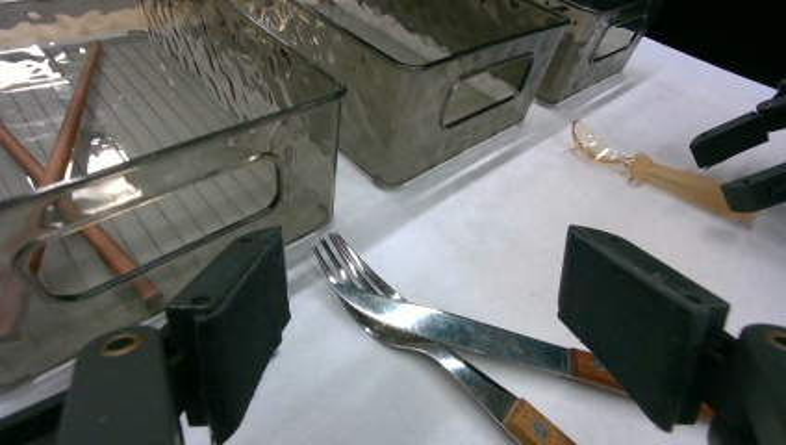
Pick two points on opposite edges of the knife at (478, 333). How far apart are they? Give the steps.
Real size ≈ 1.3 cm
Edges: (474, 351), (482, 323)
Size in the image = √((482 - 474)² + (351 - 323)²) = 29 px
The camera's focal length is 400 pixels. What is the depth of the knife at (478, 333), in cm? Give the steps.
Distance from the camera = focal length · real size / size in the image = 400 · 1.3 / 29 = 17.9 cm
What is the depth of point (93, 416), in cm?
4.7
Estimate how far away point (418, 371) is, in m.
0.165
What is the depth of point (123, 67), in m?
0.284
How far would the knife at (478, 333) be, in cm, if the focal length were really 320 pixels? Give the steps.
Distance from the camera = focal length · real size / size in the image = 320 · 1.3 / 29 = 14.3 cm
